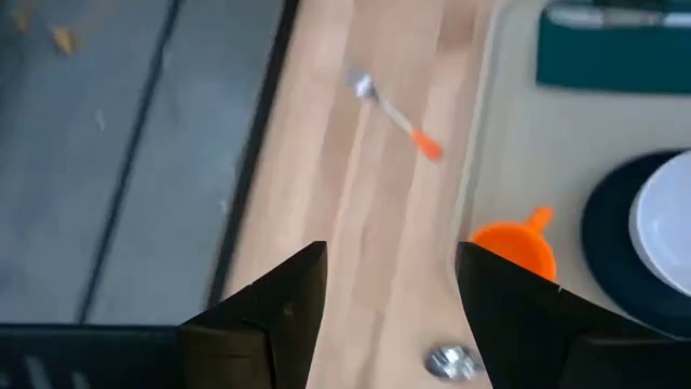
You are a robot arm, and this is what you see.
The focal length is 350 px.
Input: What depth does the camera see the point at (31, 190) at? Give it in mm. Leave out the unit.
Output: 1968
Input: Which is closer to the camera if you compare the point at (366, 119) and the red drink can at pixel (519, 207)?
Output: no red drink can visible
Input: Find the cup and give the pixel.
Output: (518, 243)
